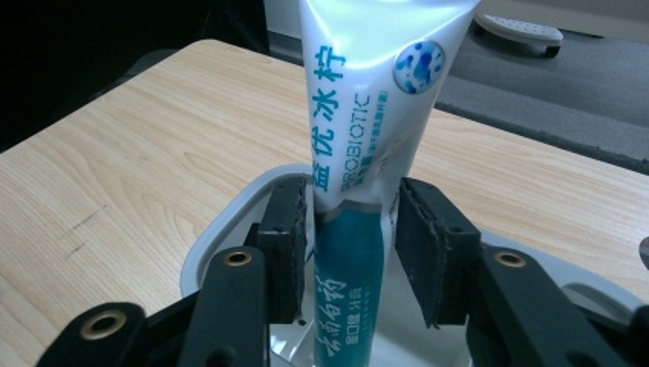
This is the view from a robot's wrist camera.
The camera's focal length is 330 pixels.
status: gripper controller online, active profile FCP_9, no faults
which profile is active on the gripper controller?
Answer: FCP_9
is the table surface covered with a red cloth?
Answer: No, it's bare wood-look.
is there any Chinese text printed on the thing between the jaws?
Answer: Yes, there are Chinese characters printed on it.
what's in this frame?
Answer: A white and teal tube stands between two black gripper fingers, above a light grey container on a wood-look table.
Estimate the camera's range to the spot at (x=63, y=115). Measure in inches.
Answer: ~48.0 inches.
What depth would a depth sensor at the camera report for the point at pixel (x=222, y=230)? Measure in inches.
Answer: ~5.1 inches.
